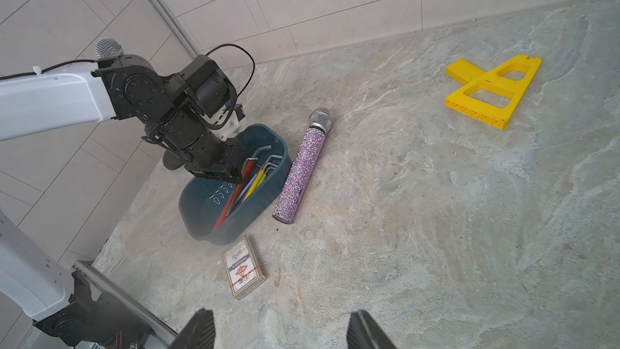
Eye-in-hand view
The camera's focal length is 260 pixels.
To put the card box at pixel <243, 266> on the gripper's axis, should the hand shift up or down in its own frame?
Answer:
down
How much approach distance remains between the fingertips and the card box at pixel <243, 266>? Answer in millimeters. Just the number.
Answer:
270
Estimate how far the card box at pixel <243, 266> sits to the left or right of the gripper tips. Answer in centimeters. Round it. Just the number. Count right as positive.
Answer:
-7
